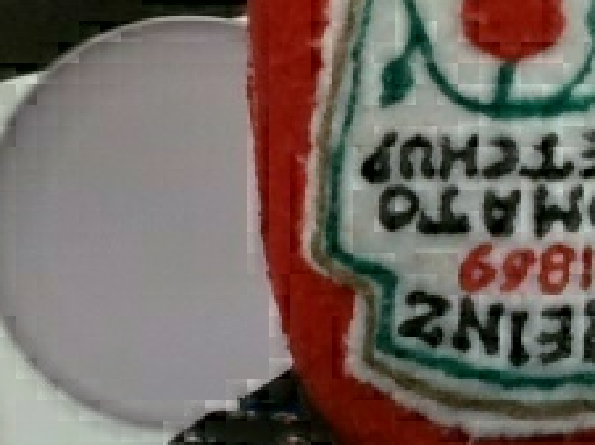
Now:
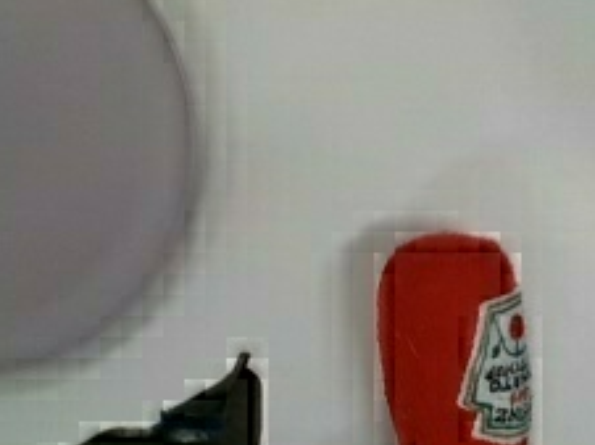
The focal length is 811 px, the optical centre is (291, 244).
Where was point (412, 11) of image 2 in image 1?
out of view
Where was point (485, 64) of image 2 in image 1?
out of view
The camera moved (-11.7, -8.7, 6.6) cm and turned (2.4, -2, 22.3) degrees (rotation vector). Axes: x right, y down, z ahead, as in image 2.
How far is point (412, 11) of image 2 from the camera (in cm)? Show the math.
Same point in image 1: out of view, so can't triangulate
Estimated depth ≈ 40.1 cm
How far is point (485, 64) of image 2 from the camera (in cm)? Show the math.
Same point in image 1: out of view, so can't triangulate
Estimated depth ≈ 40.3 cm
